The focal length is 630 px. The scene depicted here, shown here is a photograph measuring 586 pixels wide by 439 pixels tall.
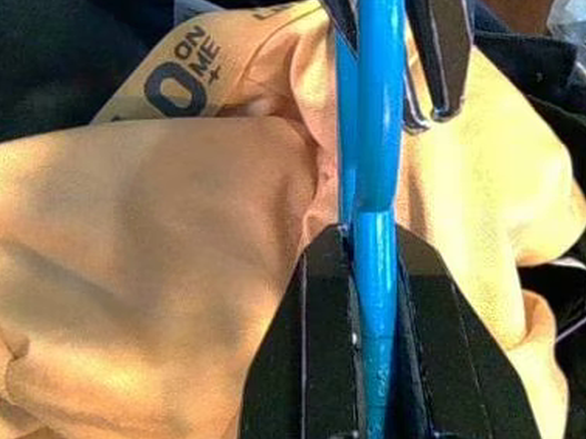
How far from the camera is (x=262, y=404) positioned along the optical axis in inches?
2.87

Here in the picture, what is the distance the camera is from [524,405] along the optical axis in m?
0.072

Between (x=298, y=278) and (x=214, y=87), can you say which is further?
(x=214, y=87)

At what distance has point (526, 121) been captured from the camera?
6.81 inches

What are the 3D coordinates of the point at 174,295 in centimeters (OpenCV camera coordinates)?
(-3.0, 1.9, 16.4)

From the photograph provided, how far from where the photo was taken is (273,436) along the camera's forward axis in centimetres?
6.9

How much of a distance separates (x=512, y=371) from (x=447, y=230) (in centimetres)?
7.5

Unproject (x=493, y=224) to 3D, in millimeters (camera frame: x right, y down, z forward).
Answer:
(50, 1, 156)

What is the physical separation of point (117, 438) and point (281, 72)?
0.105m

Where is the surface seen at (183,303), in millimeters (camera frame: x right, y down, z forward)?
(-28, 21, 163)

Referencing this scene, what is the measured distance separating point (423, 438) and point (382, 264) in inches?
0.91

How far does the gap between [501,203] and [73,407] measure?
0.116 metres

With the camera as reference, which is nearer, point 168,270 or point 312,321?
point 312,321

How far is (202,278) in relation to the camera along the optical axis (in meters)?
0.165

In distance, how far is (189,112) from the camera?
184 millimetres

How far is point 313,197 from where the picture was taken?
0.560 feet

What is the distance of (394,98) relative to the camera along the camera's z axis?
0.079 meters

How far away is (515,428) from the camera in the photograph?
69 mm

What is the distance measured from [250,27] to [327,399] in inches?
5.15

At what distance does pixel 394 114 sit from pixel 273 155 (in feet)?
0.326
